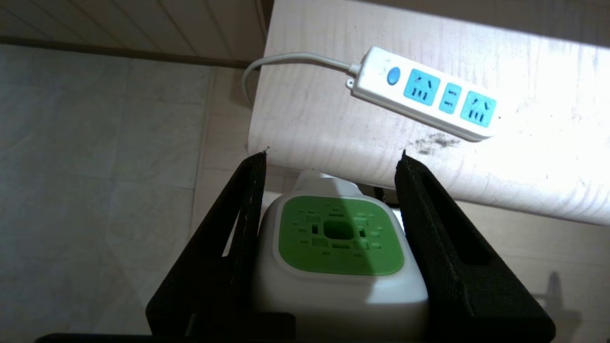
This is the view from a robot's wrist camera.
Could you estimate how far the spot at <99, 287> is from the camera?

about 1100 millimetres

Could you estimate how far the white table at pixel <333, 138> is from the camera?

about 364 millimetres

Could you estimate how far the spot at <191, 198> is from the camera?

about 1091 millimetres

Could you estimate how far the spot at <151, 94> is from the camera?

about 1081 millimetres

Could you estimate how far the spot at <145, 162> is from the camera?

about 1086 millimetres

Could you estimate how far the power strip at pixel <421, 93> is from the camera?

about 344 millimetres

